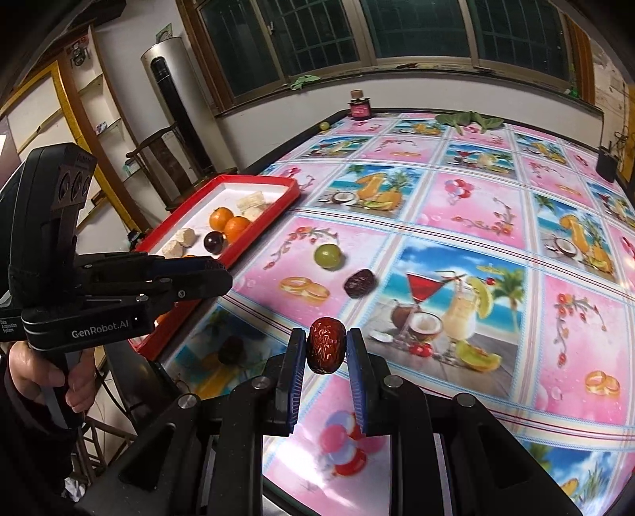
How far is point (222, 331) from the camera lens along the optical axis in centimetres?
21.4

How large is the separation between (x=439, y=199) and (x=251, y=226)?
0.751ft

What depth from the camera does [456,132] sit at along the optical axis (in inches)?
16.05

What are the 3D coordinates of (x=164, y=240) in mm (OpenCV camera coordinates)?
(-278, -56, 357)

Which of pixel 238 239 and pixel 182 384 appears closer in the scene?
pixel 182 384

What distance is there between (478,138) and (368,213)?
1.150 feet

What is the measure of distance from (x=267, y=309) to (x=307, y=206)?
0.164 m

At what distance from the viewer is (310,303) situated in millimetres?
212

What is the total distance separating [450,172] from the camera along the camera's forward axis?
0.300 metres

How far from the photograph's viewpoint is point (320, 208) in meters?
0.311

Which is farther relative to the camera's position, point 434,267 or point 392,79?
point 392,79

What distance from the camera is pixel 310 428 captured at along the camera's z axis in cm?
14.0

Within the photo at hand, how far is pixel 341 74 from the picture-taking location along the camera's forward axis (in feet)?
3.675

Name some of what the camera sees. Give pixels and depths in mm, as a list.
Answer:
- dark date (358, 282): 194 mm
- red date (325, 345): 114 mm
- green grape (327, 256): 223 mm

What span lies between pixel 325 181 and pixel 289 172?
0.342 ft

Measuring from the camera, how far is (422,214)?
25.4cm

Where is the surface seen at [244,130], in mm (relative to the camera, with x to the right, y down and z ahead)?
(-666, -1192, 1716)

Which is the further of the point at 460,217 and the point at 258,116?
the point at 258,116
